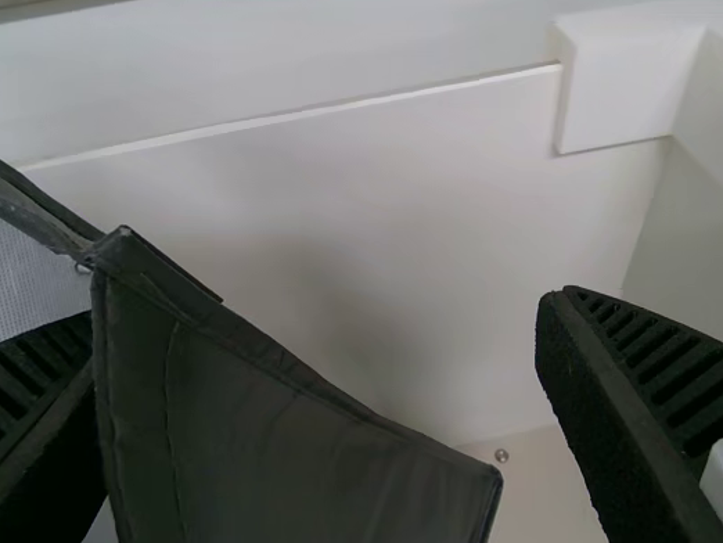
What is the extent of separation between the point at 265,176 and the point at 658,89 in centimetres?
20.2

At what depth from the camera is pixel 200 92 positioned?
0.413 meters

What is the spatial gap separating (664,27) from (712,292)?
14.7cm

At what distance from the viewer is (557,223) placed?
335mm

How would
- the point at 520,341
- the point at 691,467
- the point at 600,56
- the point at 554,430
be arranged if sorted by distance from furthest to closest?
the point at 554,430 → the point at 520,341 → the point at 600,56 → the point at 691,467

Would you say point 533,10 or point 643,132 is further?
point 533,10

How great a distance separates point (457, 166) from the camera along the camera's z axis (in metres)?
0.294

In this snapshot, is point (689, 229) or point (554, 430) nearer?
point (689, 229)

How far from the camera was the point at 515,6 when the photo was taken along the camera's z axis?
396 millimetres

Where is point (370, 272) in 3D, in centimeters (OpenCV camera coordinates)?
(0.6, 0.0, 34.5)

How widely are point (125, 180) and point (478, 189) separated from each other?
187 millimetres

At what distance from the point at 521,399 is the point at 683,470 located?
1.508 ft

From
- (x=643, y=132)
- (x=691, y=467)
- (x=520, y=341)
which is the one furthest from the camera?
(x=520, y=341)

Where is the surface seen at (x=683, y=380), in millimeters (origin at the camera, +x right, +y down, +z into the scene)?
(48, 16, 78)

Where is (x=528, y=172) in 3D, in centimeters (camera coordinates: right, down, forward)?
(9.4, -5.6, 30.2)

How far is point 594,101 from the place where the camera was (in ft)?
0.866

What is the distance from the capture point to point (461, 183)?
11.90 inches

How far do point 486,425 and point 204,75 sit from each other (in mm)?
399

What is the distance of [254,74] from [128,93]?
0.306ft

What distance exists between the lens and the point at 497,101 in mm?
268

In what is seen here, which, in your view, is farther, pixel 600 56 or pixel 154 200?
pixel 154 200

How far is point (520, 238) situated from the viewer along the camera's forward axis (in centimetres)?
34.0

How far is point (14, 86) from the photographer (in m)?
0.393
